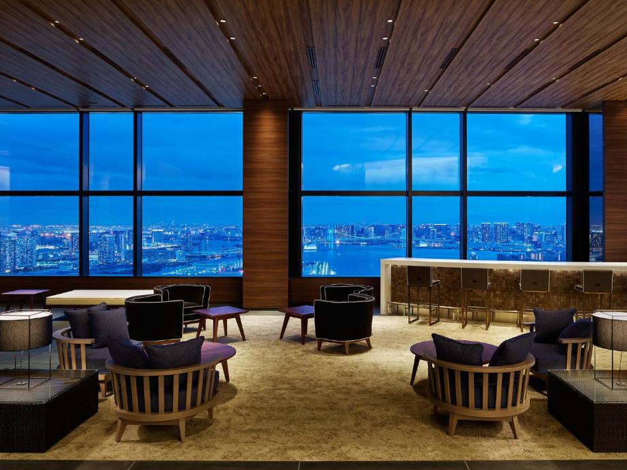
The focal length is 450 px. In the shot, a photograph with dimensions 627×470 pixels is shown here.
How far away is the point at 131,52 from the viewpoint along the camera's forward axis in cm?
621

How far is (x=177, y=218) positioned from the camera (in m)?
9.97

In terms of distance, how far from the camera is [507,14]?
16.2 feet

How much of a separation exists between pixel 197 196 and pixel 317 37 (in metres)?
5.16

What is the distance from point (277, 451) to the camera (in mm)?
3263

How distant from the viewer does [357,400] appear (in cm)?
422

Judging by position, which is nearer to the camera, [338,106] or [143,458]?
[143,458]

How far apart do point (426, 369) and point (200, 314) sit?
3307 mm

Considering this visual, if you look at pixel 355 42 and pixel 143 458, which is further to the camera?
pixel 355 42

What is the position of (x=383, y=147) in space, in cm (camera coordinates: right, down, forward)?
(155, -191, 968)

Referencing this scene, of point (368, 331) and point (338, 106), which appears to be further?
point (338, 106)

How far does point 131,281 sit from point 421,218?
636cm

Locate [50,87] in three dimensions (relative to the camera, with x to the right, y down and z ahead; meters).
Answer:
(-4.59, -2.59, 7.91)

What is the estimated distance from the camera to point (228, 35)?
5.66 meters

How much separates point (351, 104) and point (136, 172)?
482 centimetres

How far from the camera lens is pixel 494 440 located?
3.38 m

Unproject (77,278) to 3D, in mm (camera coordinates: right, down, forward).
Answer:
(-5061, 930, 9761)

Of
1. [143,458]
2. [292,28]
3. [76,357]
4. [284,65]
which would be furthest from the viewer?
[284,65]

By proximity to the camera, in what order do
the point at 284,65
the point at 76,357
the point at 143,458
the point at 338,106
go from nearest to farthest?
the point at 143,458 → the point at 76,357 → the point at 284,65 → the point at 338,106

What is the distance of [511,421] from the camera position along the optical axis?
348 cm

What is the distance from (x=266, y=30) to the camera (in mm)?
5497

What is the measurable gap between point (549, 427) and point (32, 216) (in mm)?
10600

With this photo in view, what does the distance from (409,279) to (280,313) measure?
257cm
